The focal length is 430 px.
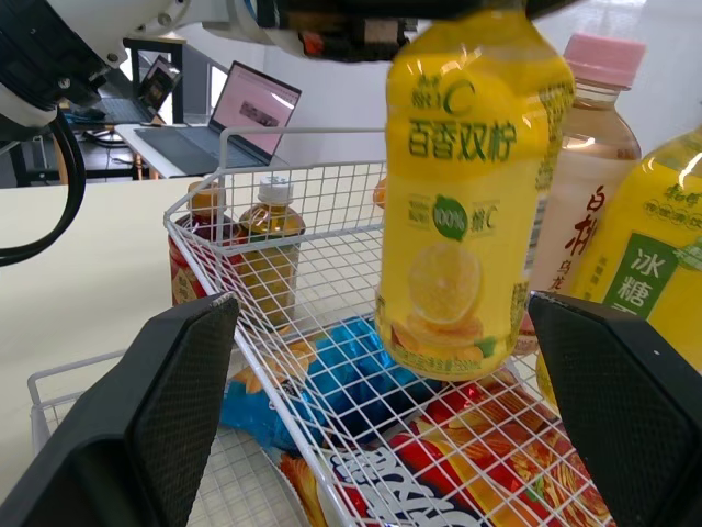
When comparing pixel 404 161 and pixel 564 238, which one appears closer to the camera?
pixel 404 161

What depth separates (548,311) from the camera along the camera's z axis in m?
0.096

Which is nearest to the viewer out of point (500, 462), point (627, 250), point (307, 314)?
point (627, 250)

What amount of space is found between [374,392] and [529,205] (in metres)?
0.184

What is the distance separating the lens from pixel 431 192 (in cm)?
13.6

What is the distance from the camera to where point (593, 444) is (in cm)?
7.7

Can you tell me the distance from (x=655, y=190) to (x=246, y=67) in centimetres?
117.2

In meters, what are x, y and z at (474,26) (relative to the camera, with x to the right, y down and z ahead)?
(0.033, -0.064, 0.115)

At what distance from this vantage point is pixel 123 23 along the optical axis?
214 millimetres

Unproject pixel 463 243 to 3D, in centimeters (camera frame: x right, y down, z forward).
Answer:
(3.6, -0.7, 14.0)

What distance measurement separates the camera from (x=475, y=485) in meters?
0.236

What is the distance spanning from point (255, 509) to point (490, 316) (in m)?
0.226

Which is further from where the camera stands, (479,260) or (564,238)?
(564,238)

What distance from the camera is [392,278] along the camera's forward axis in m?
0.164

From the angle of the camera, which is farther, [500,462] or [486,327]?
[500,462]

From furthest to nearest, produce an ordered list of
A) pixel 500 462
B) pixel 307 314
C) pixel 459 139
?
1. pixel 307 314
2. pixel 500 462
3. pixel 459 139

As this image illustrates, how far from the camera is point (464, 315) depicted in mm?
154

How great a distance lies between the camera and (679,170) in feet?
0.525

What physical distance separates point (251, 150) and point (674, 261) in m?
1.064

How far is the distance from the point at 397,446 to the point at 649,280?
0.162m

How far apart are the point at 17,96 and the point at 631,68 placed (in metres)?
0.288

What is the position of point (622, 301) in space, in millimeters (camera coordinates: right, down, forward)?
(112, 15, 176)

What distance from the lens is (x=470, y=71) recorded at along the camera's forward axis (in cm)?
11.6
